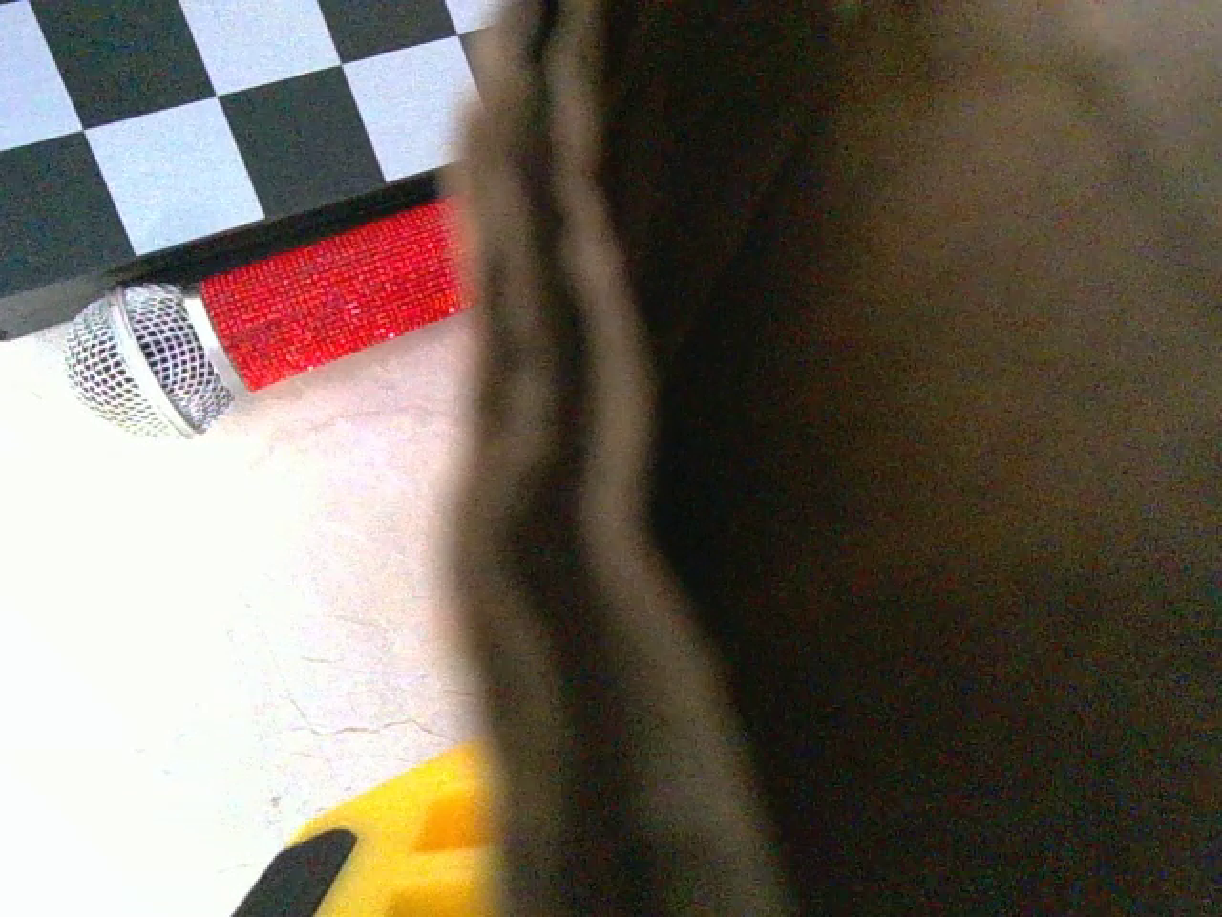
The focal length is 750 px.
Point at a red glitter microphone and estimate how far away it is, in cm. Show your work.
Location: (163, 354)
Edge pixels: (73, 384), (456, 279)
Apparent size = √((456 - 73)² + (384 - 279)²) = 397 px
Real size ≈ 12.0 cm
Depth = focal length × real size / apparent size = 750 × 12.0 / 397 = 22.7 cm
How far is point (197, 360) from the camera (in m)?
0.227
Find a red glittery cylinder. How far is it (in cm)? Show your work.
Location: (316, 304)
Edge pixels: (218, 339), (453, 254)
Apparent size = √((453 - 218)² + (339 - 254)²) = 250 px
Real size ≈ 7.9 cm
Depth = focal length × real size / apparent size = 750 × 7.9 / 250 = 23.7 cm
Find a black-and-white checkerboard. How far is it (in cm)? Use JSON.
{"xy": [167, 123], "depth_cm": 22.8}
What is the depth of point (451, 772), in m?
0.074
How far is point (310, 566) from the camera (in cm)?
27.7
